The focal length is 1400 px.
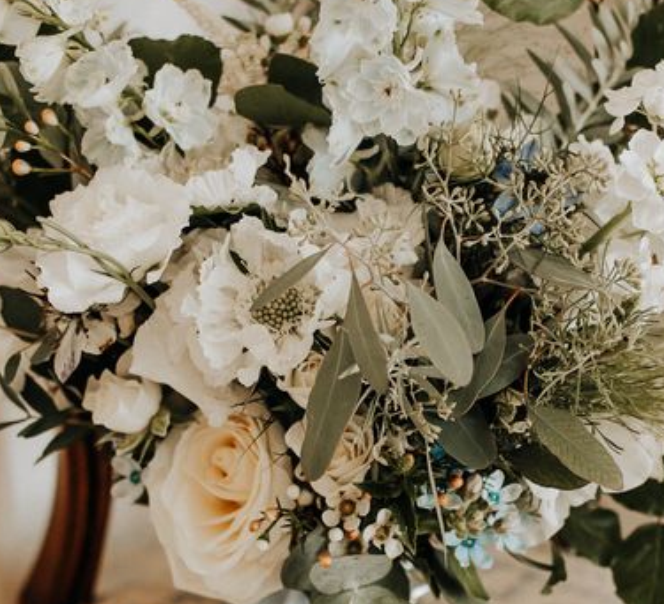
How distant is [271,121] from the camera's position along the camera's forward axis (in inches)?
25.4

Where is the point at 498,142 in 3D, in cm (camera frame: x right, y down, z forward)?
(8, -7, 64)

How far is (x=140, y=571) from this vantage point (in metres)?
1.12

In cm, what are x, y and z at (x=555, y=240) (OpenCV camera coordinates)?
(10, -3, 61)

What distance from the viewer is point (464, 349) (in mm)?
554

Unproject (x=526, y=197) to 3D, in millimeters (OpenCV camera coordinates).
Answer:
(89, -48, 640)

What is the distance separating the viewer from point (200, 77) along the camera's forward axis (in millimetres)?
636

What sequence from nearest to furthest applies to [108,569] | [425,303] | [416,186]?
[425,303] → [416,186] → [108,569]

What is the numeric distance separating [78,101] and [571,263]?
23 centimetres

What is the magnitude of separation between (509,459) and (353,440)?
75mm

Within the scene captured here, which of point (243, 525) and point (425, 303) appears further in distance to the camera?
point (243, 525)

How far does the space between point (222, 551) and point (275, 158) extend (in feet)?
0.63

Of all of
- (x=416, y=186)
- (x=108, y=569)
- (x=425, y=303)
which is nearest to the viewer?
(x=425, y=303)

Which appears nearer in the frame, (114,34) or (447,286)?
(447,286)

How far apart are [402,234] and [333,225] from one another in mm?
35

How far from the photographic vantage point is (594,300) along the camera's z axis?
0.61m

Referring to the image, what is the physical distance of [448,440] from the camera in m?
0.62

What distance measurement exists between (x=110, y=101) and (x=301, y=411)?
0.17m

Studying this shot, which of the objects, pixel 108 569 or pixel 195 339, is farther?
pixel 108 569

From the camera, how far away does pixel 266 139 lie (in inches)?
27.1

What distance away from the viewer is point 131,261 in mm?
600

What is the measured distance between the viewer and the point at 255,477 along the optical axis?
65 cm

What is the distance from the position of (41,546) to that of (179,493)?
35 centimetres
